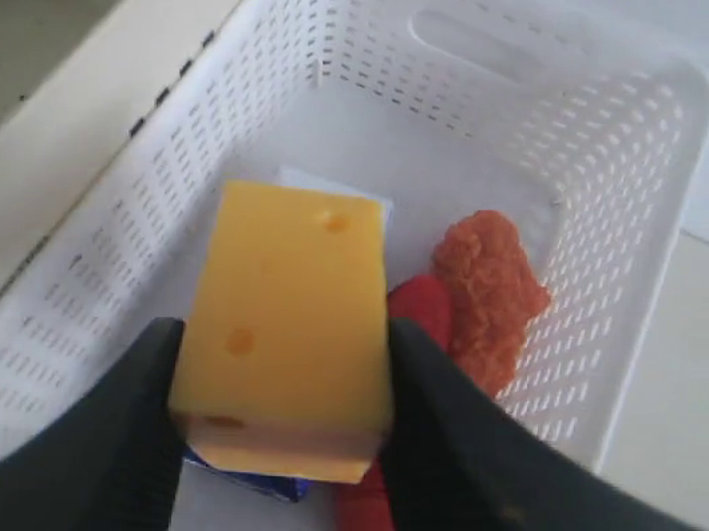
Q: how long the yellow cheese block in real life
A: 0.053 meters.
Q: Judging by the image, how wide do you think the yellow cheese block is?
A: 0.033 meters.
